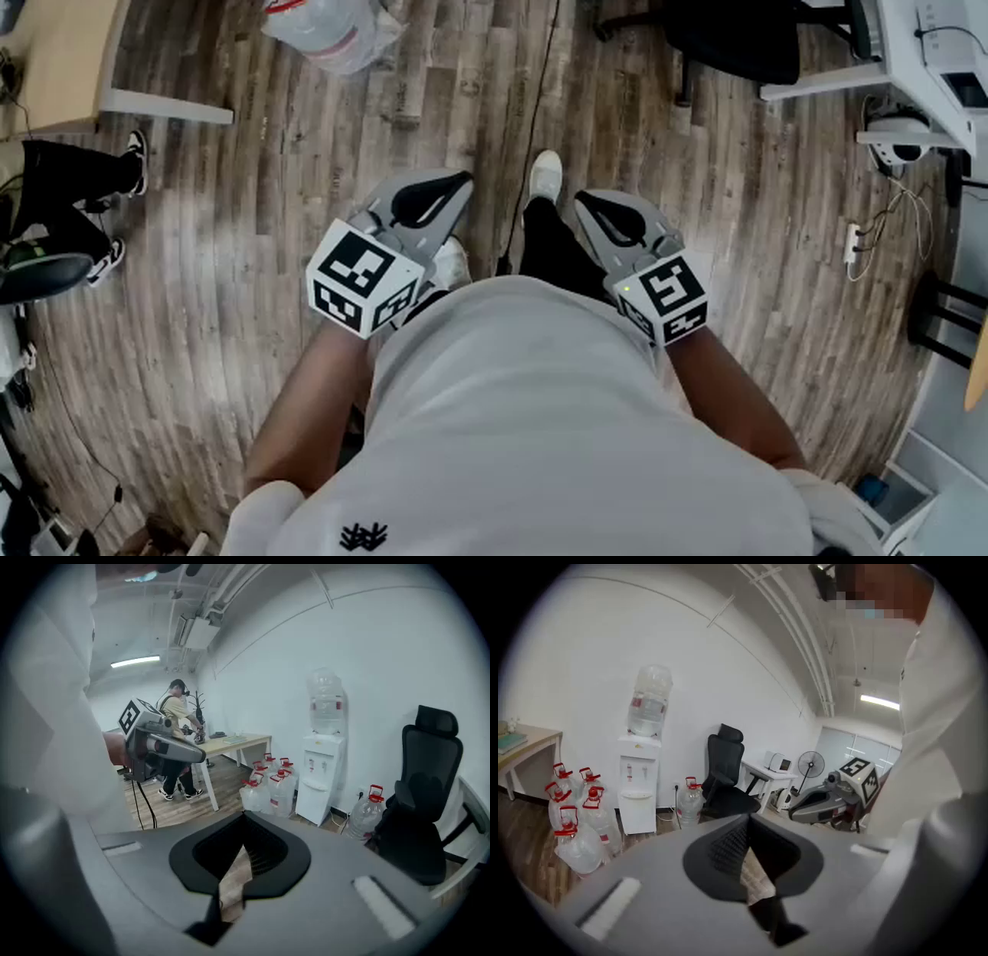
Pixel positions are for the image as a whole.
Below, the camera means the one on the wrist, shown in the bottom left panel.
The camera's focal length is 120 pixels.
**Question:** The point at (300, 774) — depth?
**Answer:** Roughly 100.6 cm.

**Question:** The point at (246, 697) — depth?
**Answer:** Roughly 179.9 cm.

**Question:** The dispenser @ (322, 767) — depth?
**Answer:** Roughly 83.3 cm.

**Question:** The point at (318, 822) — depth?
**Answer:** Roughly 93.6 cm.

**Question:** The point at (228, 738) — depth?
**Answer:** Roughly 158.2 cm.

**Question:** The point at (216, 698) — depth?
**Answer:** Roughly 271.8 cm.

